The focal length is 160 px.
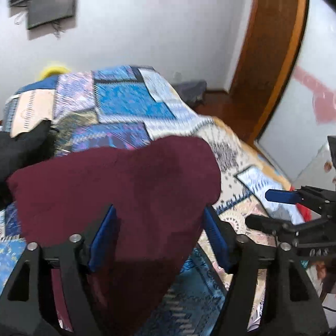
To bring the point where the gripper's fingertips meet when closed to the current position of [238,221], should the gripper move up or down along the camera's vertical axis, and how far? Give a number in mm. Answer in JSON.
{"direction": "down", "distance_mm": 46}

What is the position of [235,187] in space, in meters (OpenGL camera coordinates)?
(0.121, -0.034, -0.263)

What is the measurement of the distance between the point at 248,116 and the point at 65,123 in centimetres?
197.9

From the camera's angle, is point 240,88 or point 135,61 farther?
point 240,88

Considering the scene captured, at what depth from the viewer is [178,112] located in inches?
22.51

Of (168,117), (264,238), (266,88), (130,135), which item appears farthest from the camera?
(266,88)

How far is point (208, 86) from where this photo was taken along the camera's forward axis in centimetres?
189.9

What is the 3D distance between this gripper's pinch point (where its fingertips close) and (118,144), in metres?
0.26

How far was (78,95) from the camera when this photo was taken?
0.48m

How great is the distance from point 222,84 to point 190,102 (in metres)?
0.94

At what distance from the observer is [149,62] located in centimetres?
130.3

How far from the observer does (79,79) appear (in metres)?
0.52

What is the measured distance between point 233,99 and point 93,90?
78.23 inches

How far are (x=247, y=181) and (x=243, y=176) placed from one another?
1.3 cm

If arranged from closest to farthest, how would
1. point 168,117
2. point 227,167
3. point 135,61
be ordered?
1. point 227,167
2. point 168,117
3. point 135,61

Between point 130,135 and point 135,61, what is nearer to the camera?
point 130,135

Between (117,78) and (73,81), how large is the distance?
0.642 ft

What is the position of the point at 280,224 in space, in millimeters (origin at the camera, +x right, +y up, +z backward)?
(109, -53, -116)

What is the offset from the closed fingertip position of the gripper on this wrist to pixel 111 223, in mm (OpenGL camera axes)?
(-30, -3, 33)

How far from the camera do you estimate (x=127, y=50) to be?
3.618 feet

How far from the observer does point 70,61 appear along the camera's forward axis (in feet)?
2.99

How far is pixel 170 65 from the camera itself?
1.43 meters

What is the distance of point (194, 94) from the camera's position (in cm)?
145.9

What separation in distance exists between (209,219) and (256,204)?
0.617ft

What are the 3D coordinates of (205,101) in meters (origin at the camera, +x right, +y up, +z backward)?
(0.465, 0.802, -1.776)

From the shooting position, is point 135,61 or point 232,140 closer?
point 232,140

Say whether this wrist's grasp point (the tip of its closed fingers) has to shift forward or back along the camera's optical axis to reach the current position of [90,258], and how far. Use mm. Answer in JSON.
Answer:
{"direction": "back", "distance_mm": 70}
